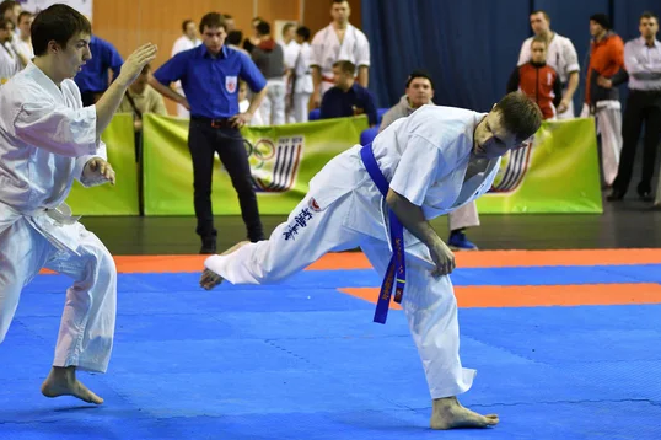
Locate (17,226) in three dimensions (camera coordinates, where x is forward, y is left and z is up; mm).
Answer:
(4176, 1107, -24)

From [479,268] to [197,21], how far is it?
11.6m

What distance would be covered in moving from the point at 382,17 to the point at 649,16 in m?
5.97

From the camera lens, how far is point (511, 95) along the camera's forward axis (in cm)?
401

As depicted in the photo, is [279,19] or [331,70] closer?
[331,70]

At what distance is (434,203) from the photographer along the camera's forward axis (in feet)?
13.8

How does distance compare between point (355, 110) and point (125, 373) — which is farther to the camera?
point (355, 110)

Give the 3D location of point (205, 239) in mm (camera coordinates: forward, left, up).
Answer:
(9301, 984, -150)

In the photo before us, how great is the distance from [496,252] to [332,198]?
518 centimetres

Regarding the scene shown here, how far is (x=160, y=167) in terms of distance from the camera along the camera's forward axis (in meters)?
11.7

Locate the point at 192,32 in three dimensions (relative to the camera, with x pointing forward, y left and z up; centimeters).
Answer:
(1674, 197, 266)

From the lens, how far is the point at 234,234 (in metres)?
10.3

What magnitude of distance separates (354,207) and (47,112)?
1.16 metres

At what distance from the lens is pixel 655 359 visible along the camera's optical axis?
5.56 metres

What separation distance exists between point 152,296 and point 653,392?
3470 mm

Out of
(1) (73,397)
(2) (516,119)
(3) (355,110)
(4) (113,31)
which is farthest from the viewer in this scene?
(4) (113,31)

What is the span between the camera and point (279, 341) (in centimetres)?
598

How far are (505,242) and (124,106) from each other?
487 cm

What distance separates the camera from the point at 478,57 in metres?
19.5

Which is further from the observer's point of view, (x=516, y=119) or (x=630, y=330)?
(x=630, y=330)

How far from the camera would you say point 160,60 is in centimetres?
1929

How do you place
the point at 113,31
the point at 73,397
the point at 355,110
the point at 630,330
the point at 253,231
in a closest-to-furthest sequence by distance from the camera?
the point at 73,397 < the point at 630,330 < the point at 253,231 < the point at 355,110 < the point at 113,31

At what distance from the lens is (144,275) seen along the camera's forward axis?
8179mm
